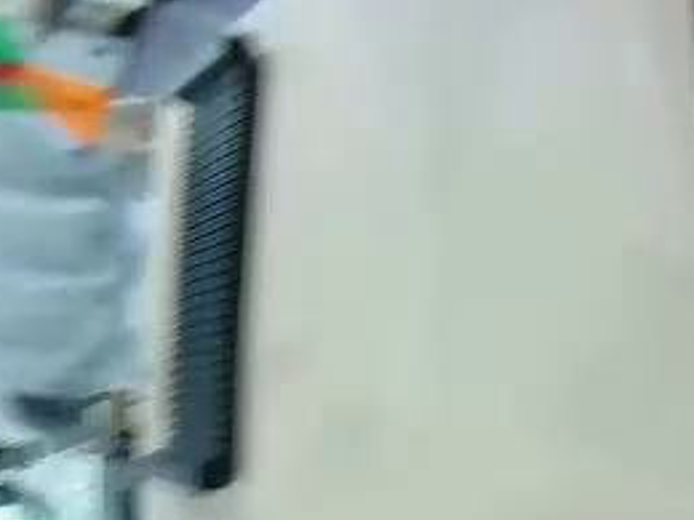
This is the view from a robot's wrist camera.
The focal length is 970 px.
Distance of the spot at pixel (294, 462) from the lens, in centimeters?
83.1 cm.

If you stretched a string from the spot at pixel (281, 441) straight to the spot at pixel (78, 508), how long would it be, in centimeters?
141.7 cm.

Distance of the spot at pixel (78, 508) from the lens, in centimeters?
209.7 cm.

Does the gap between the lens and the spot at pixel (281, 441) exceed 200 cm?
No.

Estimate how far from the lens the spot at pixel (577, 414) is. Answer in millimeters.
529 mm.

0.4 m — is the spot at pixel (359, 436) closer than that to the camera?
No.

